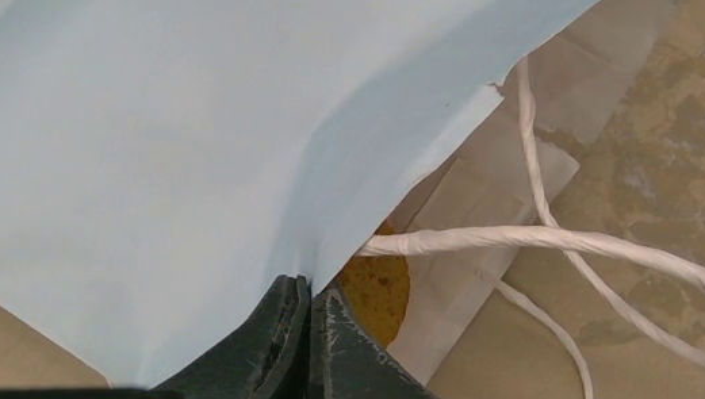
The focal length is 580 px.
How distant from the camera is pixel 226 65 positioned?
208mm

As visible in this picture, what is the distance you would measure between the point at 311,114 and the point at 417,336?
15.2cm

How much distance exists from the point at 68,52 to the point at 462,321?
8.72 inches

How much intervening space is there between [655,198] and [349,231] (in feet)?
0.838

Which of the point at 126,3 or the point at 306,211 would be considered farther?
the point at 126,3

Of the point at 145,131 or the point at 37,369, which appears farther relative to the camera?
the point at 37,369

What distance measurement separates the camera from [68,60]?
21.4 cm

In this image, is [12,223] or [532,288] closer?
[12,223]

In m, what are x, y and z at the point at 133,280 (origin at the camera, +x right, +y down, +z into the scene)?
(-0.072, 0.027, 0.190)

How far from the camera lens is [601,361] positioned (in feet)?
1.001

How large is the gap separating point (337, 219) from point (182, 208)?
71mm

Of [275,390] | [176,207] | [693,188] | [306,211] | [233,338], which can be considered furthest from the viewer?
[693,188]

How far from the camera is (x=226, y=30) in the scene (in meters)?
0.212

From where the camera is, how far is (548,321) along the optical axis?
308mm

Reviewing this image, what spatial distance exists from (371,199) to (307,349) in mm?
53

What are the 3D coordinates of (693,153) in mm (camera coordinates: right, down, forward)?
(196, -26, 336)

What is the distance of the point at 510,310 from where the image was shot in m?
0.310

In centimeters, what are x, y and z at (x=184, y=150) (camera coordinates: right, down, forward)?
(-5.8, -1.7, 19.9)

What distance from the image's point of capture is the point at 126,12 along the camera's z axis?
218 mm

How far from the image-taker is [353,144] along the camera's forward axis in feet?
0.573

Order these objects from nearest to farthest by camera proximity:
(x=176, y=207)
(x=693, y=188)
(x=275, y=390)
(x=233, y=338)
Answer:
1. (x=275, y=390)
2. (x=233, y=338)
3. (x=176, y=207)
4. (x=693, y=188)

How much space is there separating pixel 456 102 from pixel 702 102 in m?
0.266

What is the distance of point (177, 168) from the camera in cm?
19.8
